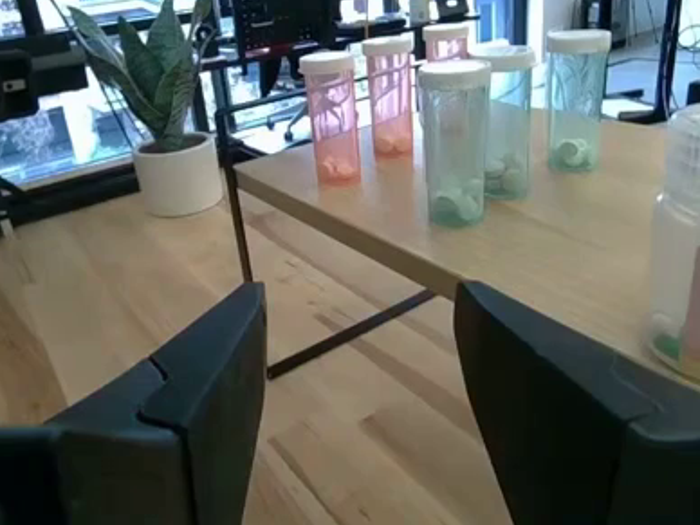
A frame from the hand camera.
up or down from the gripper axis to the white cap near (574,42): up
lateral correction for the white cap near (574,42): right
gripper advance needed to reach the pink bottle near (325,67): 17.8 cm
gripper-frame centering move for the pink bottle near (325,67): left by 0.6 cm, up by 2.1 cm
